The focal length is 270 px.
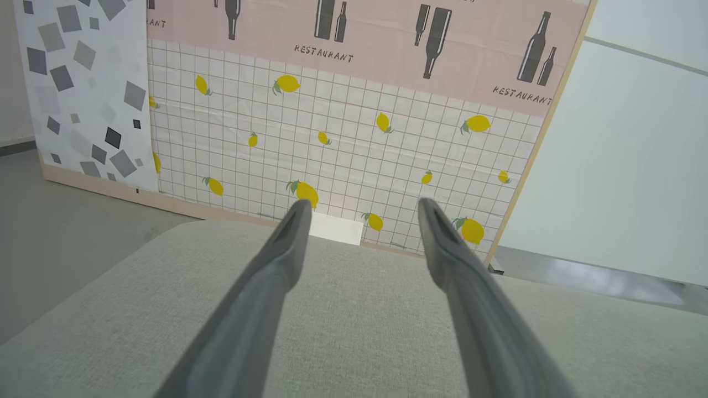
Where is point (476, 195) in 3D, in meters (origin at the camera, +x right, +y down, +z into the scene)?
(0.388, 0.021, 0.853)

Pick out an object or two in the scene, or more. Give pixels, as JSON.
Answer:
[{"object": "pink band", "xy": [388, 50]}]

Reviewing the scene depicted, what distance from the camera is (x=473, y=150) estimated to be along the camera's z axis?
806mm

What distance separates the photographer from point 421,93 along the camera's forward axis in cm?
76.9

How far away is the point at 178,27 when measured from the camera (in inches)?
30.22

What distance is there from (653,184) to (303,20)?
1328 millimetres

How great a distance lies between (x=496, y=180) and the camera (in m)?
0.828

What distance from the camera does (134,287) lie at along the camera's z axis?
0.953 ft

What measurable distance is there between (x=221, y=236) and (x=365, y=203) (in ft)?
1.838

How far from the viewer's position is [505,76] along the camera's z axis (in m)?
0.731

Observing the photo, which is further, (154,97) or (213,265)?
(154,97)

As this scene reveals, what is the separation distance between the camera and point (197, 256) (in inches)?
13.83

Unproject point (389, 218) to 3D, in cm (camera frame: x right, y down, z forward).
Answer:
(12.3, 9.7, 91.8)

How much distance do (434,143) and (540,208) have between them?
1.804ft

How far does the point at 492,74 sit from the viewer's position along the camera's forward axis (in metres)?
0.733

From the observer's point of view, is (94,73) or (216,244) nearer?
(216,244)

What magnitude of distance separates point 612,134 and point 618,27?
336 mm

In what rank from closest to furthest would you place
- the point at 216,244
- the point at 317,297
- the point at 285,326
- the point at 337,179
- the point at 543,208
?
the point at 285,326 → the point at 317,297 → the point at 216,244 → the point at 337,179 → the point at 543,208
